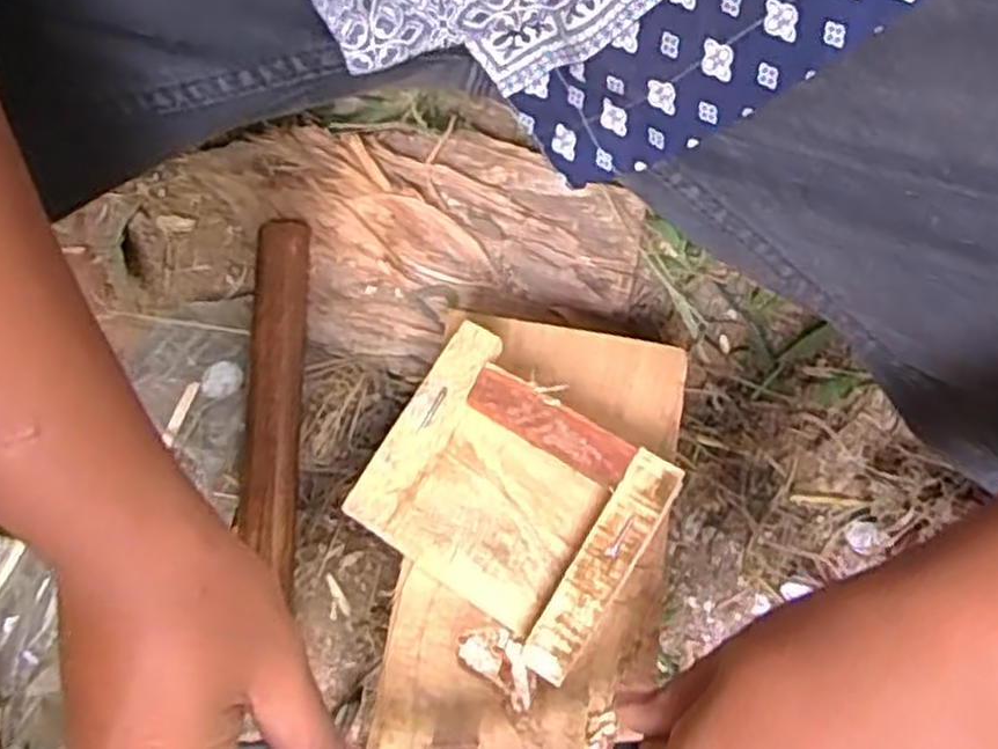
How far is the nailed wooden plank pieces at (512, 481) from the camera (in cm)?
39.6
